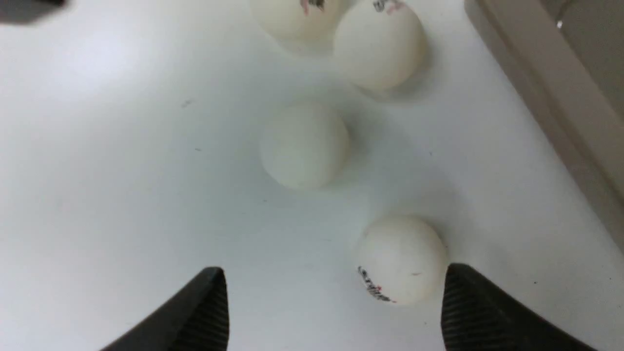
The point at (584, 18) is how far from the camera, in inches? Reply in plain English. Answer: The point at (584, 18) sits about 9.5 inches away.
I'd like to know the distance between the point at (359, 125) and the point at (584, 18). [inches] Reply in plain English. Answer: Straight line: 5.4 inches.
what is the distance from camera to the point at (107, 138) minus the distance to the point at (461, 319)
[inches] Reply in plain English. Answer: It's 5.4 inches farther away.
